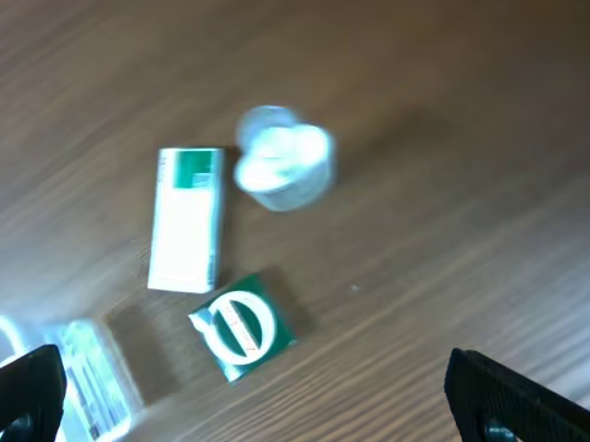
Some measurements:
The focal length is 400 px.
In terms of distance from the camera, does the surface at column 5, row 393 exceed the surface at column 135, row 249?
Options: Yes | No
No
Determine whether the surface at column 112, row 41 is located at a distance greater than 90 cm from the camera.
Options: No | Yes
No
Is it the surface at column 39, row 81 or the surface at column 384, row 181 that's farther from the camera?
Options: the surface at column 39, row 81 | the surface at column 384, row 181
the surface at column 39, row 81
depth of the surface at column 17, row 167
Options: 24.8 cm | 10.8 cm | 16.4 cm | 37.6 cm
37.6 cm
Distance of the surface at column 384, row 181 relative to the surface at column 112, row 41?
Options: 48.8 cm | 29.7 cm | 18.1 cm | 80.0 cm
29.7 cm
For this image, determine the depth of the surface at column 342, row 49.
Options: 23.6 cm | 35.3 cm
35.3 cm
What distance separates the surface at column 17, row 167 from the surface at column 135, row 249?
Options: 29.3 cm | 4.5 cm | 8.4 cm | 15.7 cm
15.7 cm
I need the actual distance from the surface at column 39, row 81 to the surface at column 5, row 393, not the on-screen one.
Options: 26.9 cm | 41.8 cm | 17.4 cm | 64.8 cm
41.8 cm
